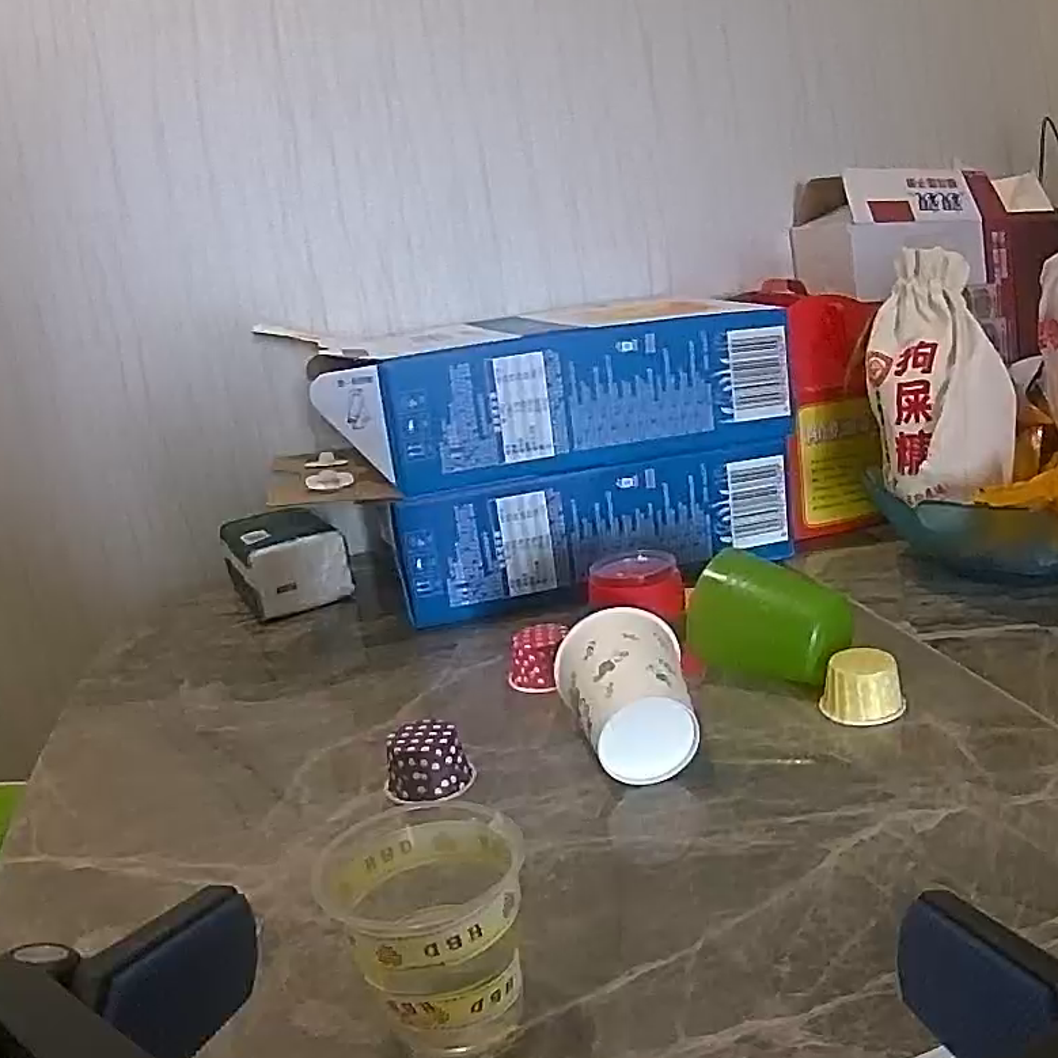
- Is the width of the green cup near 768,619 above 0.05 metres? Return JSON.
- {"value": true}
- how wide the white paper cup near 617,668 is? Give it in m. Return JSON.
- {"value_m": 0.059}
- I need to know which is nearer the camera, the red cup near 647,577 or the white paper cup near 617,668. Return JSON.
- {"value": "white paper cup"}
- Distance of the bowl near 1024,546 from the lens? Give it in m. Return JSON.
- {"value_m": 0.613}
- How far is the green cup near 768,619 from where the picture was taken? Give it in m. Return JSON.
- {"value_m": 0.558}
